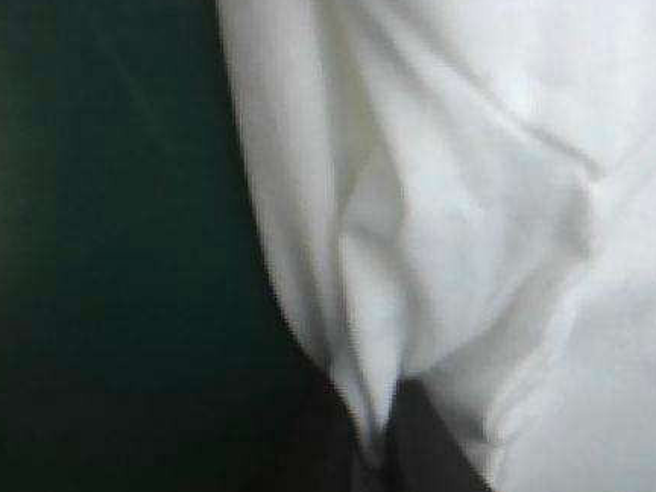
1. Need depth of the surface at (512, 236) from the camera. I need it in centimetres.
10.6 cm
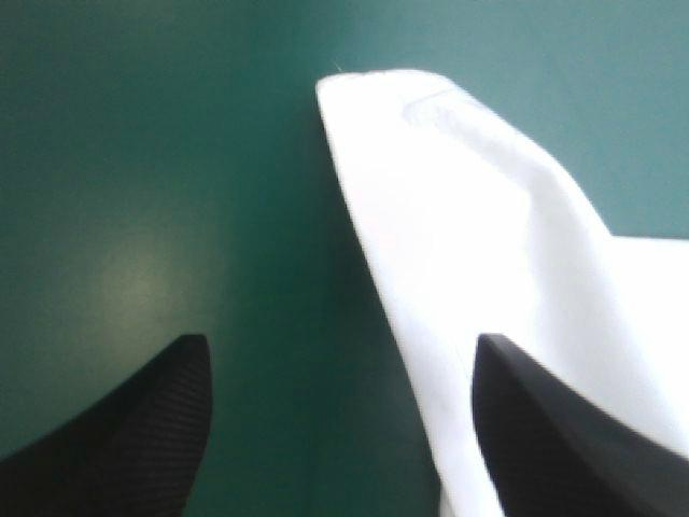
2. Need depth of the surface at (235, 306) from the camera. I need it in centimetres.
19.7 cm
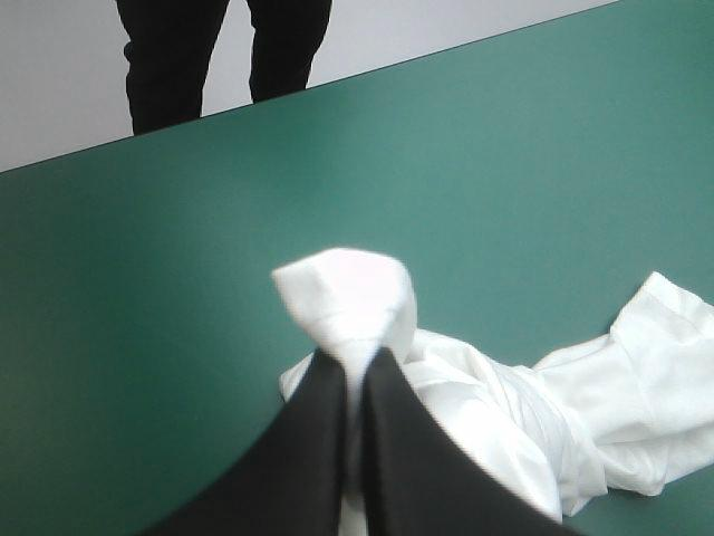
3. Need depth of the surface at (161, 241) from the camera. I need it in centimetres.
48.9 cm
